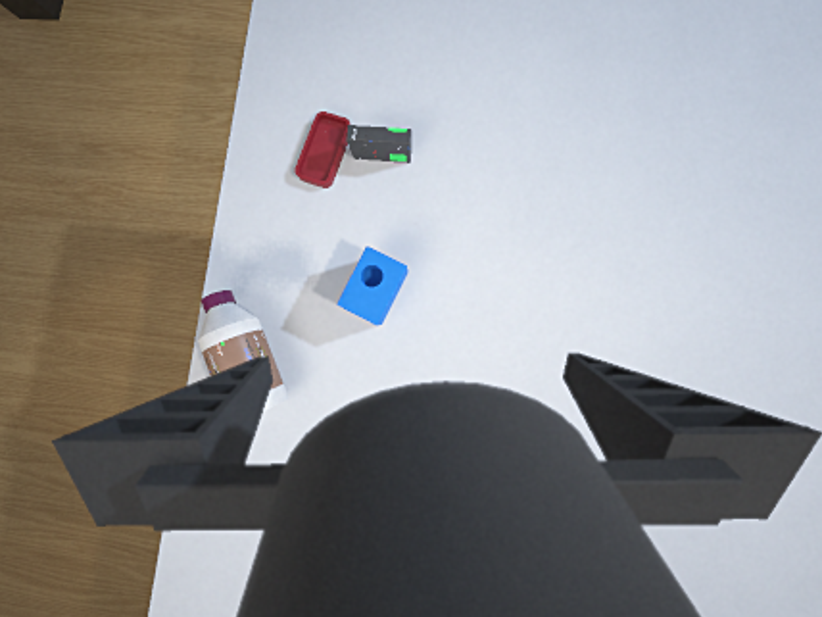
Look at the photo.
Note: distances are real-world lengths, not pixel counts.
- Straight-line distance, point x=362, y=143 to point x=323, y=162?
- approximately 59 mm
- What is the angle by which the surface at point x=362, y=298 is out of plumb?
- approximately 90 deg
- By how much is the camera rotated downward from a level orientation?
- approximately 88 deg
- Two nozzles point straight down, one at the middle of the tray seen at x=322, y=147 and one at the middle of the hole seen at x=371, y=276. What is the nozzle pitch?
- approximately 159 mm
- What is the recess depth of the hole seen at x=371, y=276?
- approximately 20 mm
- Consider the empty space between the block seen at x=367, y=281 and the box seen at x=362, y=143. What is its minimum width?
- approximately 107 mm
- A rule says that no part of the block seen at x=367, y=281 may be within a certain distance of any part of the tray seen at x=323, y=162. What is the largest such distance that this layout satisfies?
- approximately 93 mm
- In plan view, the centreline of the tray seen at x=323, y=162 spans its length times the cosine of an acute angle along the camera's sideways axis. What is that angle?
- approximately 71 deg
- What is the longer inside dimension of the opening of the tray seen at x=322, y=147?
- approximately 72 mm
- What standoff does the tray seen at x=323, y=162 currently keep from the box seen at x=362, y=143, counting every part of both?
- approximately 9 mm
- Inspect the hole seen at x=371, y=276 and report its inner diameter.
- approximately 21 mm
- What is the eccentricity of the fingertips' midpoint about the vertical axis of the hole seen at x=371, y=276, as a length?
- approximately 70 mm
